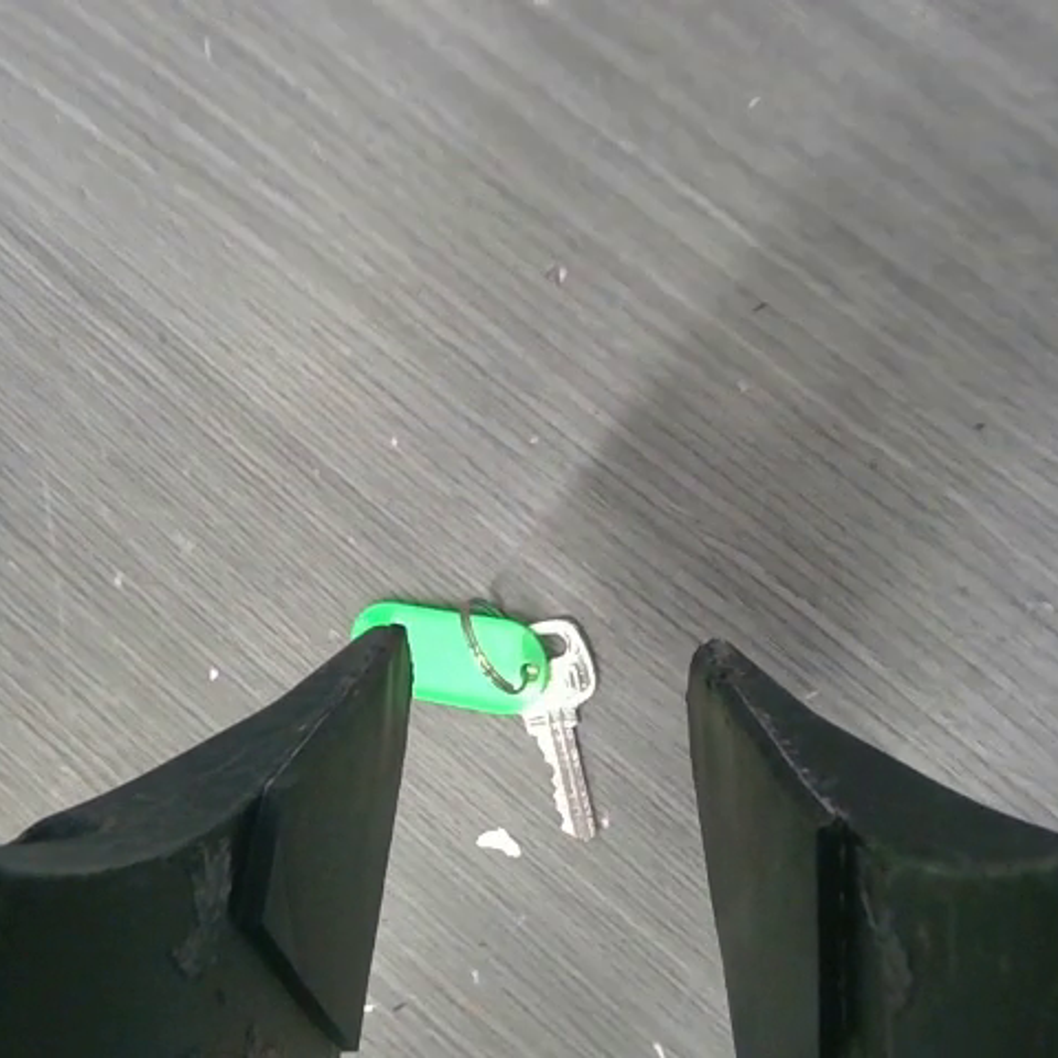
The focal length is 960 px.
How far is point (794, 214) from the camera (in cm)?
18.6
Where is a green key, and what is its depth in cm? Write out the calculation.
Position in the image: (481, 660)
Edges: (439, 704), (458, 609)
Size in the image = sqrt((458 - 439)**2 + (704 - 609)**2) = 97 px
True size ~ 2.3 cm
Depth = focal length * true size / size in the image = 960 * 2.3 / 97 = 22.8 cm
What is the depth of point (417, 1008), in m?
0.24
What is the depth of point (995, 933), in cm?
4.9
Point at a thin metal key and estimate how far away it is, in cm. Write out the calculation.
Position in the image: (552, 715)
Edges: (557, 620), (560, 818)
Size in the image = sqrt((560 - 557)**2 + (818 - 620)**2) = 198 px
True size ~ 4.7 cm
Depth = focal length * true size / size in the image = 960 * 4.7 / 198 = 22.8 cm
